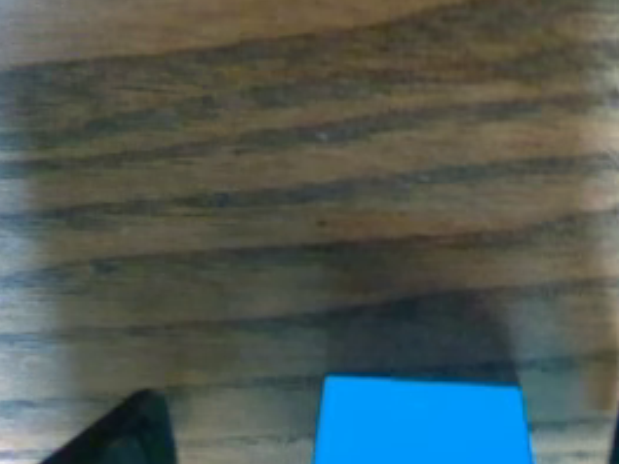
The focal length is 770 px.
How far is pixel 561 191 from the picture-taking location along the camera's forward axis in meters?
0.08

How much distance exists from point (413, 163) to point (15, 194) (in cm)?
4.5

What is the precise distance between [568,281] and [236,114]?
1.70 inches

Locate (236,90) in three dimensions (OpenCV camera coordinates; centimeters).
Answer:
(-0.7, -1.5, 8.2)

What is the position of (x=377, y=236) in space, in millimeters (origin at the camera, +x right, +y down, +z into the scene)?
(8, 0, 89)

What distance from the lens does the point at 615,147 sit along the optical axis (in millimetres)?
81

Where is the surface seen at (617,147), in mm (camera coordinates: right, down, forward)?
(34, -9, 81)

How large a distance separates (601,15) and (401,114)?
0.89 inches

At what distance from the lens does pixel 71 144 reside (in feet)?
0.29

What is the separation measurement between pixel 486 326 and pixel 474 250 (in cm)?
1.1

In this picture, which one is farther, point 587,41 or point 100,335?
point 100,335

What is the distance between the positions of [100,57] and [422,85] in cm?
3.4

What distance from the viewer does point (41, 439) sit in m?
0.11

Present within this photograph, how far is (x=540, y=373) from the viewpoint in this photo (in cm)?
9.7

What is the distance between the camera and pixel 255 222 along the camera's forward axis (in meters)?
0.09

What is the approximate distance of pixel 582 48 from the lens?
7.6 cm

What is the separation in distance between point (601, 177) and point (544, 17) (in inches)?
0.77

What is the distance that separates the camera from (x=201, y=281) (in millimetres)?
94

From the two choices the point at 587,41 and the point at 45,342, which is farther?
the point at 45,342

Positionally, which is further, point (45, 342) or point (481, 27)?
point (45, 342)

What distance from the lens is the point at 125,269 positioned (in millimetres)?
95
